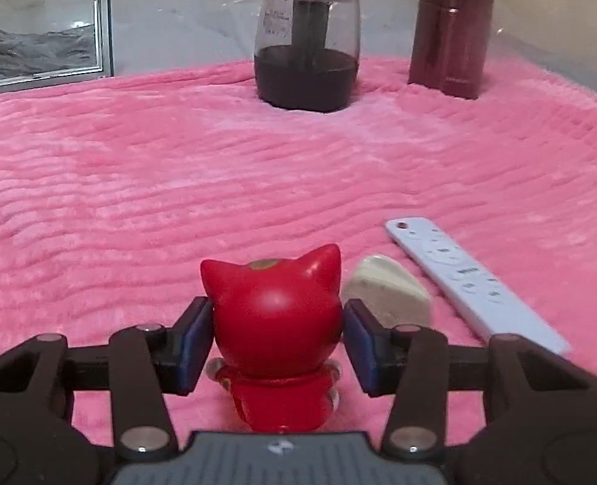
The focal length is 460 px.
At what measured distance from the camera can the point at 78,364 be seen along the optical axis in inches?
3.72

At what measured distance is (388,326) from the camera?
21.8 centimetres

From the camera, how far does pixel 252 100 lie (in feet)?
1.66

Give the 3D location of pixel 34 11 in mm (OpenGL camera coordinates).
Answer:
(-373, 318, -508)

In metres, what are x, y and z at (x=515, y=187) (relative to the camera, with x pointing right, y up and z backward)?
(0.195, 0.046, -0.378)

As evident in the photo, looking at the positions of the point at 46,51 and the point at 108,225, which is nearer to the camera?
the point at 108,225

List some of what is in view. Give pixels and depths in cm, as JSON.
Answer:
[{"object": "remote", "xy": [473, 283], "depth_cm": 24.9}, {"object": "pink ribbed blanket", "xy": [231, 176], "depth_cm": 34.8}]

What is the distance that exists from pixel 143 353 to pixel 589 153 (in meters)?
0.55

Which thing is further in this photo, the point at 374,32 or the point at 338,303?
the point at 374,32

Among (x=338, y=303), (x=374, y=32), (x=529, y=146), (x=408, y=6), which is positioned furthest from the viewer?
(x=408, y=6)

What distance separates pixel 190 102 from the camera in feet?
1.55

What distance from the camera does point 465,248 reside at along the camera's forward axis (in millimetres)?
299

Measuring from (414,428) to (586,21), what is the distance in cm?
121.8

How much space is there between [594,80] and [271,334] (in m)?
1.14

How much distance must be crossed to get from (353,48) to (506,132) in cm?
20.8

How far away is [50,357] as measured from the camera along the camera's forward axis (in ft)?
0.28

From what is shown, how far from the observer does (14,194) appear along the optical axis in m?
0.30

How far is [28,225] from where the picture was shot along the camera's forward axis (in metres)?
0.27
